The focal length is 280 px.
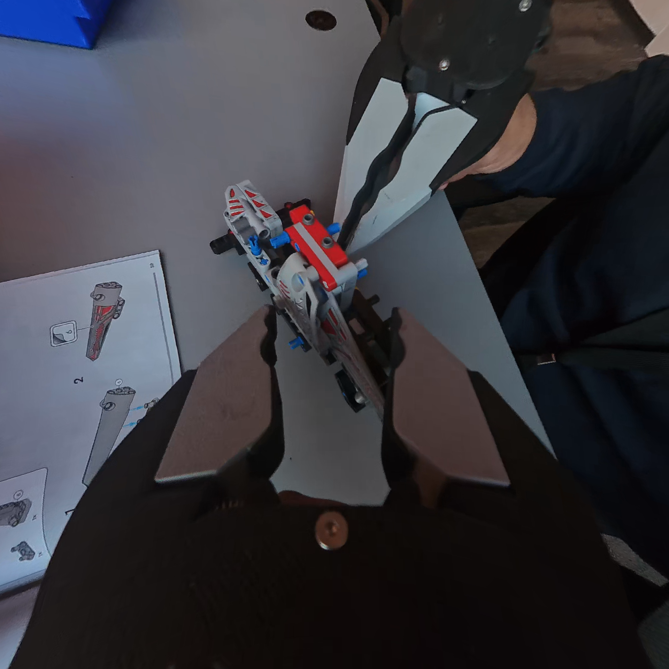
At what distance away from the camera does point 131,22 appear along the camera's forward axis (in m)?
0.291

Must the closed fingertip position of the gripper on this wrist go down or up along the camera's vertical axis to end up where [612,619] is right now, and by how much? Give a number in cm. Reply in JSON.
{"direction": "down", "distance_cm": 5.9}

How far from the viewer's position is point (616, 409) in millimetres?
218

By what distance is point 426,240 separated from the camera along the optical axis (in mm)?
250

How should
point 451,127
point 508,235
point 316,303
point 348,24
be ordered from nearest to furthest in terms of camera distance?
point 316,303, point 451,127, point 348,24, point 508,235

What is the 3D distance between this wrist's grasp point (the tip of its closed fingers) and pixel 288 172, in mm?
174

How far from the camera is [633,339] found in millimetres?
212

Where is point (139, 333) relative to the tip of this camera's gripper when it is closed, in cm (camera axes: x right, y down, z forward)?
(-13.8, 1.5, 4.7)

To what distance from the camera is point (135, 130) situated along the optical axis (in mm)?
252

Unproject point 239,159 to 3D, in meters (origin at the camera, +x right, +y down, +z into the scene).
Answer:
(-0.086, -0.159, 0.255)

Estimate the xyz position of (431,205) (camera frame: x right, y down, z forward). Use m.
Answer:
(0.091, -0.121, 0.262)

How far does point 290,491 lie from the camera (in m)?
0.181

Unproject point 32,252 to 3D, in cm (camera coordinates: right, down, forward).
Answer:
(-22.5, -6.2, 21.0)

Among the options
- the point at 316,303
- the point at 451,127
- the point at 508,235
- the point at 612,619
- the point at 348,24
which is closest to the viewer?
the point at 612,619

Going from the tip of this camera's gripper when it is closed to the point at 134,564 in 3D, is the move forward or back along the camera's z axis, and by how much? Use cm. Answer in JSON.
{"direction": "back", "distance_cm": 10.4}

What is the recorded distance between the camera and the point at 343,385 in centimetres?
16.7

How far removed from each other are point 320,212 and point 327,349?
150 millimetres

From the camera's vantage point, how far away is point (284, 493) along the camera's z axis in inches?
7.07

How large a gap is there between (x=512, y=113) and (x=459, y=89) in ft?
0.104

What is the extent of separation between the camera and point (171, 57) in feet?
0.926

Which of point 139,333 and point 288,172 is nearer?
point 139,333

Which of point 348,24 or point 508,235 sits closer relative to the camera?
point 348,24

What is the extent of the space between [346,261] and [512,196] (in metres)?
0.341

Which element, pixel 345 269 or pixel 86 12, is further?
pixel 86 12

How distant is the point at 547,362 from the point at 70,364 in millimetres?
376

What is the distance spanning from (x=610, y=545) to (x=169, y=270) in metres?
0.729

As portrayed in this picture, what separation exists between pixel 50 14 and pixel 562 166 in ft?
1.547
